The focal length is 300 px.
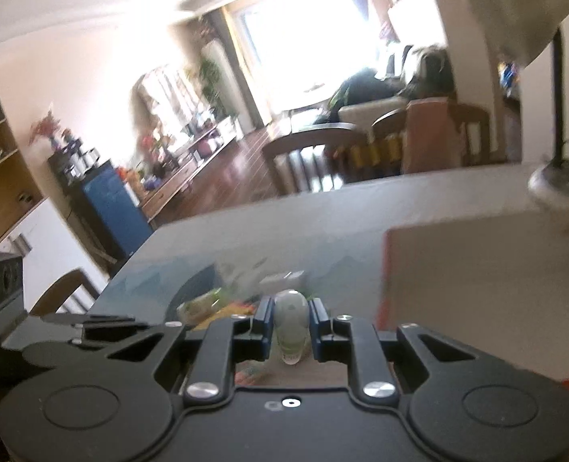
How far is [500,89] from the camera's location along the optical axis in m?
1.52

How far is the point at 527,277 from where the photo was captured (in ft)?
1.03

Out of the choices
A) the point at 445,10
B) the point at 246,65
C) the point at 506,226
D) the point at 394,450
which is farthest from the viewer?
the point at 246,65

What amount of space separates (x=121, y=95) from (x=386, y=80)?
9.205 ft

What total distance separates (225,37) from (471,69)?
3.92 meters

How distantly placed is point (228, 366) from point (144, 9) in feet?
13.83

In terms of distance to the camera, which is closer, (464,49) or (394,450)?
(394,450)

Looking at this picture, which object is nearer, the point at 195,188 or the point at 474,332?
the point at 474,332

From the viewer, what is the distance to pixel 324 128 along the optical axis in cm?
105.0

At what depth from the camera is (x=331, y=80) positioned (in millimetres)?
3985

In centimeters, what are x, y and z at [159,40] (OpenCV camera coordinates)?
(-176.7, -265.6, 331.1)

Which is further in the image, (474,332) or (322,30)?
(322,30)

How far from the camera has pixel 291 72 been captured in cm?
437.1

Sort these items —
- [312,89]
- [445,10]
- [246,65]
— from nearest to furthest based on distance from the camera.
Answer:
1. [445,10]
2. [312,89]
3. [246,65]

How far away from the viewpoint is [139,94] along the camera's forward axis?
3071 millimetres

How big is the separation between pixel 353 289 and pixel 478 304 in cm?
19.0

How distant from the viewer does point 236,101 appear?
14.714ft

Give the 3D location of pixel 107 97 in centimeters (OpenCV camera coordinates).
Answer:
(-191.9, -144.0, 260.5)

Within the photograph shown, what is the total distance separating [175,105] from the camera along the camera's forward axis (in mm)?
3516

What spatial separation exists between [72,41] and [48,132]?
113.9 cm

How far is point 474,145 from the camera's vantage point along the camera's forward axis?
3.112ft

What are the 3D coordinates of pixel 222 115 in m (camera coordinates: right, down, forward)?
(-0.980, -1.809, 4.401)

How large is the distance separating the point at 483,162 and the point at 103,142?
313.7cm
